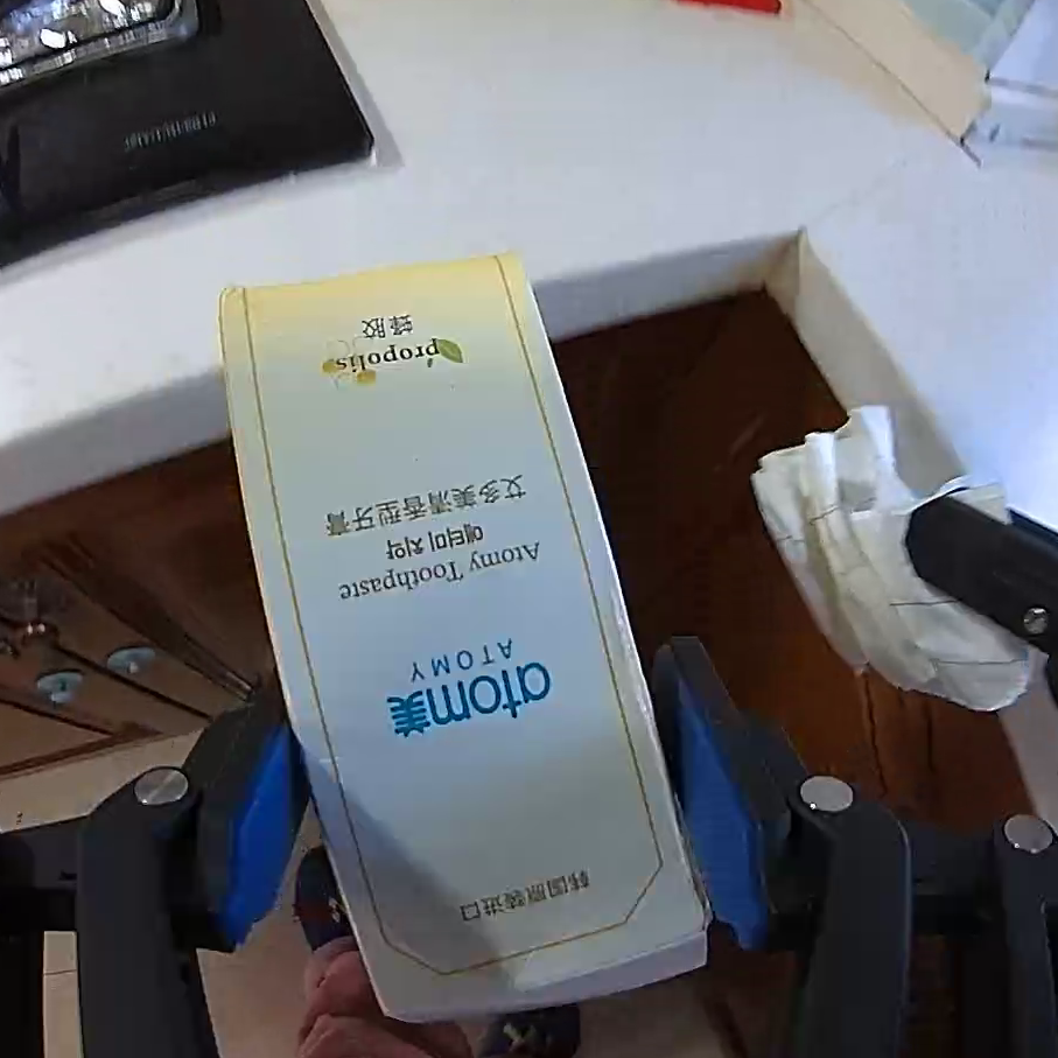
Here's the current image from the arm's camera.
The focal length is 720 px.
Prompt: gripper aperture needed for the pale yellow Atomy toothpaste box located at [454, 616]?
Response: About 2.0 inches

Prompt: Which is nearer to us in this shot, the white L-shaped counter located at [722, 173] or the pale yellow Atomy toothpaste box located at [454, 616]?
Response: The pale yellow Atomy toothpaste box

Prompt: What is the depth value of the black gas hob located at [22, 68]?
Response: About 9.6 inches

